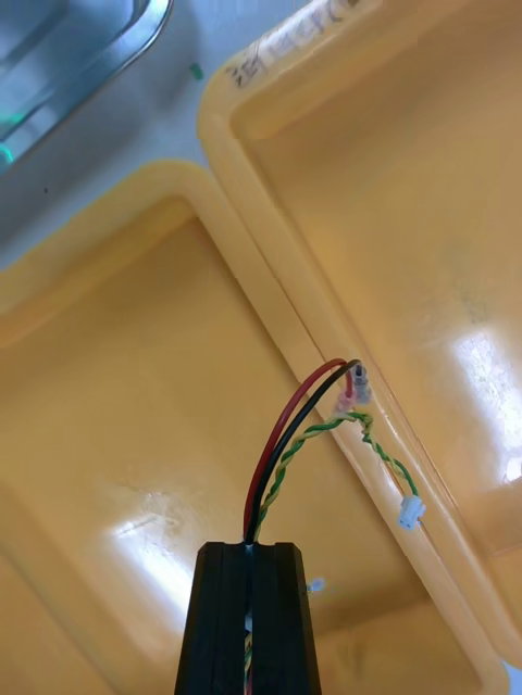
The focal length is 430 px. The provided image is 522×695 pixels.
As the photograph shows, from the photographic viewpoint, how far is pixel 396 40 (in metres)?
0.22

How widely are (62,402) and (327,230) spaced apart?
0.20 metres

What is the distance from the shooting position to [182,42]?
0.23 metres

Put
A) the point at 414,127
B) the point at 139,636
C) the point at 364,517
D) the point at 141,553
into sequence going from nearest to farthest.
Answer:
the point at 414,127 < the point at 364,517 < the point at 141,553 < the point at 139,636

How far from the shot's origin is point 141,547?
1.028ft

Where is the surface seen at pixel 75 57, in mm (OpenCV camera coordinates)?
(-97, -161, 235)

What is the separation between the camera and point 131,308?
0.27 metres

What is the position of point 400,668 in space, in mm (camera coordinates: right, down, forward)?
(106, 230, 303)

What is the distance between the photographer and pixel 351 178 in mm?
236

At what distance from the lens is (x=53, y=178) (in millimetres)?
253

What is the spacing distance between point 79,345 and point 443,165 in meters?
0.24

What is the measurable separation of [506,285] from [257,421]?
169mm

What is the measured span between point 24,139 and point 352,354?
22.4 cm

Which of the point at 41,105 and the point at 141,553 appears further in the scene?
the point at 141,553

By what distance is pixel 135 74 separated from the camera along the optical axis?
234mm

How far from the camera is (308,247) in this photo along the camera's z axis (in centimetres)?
24.8

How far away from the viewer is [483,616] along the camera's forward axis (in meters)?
0.22

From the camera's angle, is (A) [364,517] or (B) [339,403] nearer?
(B) [339,403]

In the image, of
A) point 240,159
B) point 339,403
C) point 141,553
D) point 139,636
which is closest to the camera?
point 240,159

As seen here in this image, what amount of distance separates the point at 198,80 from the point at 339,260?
0.412 feet

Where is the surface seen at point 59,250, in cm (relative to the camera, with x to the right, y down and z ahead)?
(-8.7, -4.4, 19.4)

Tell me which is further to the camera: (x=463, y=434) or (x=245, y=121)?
(x=463, y=434)

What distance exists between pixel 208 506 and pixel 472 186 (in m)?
0.26
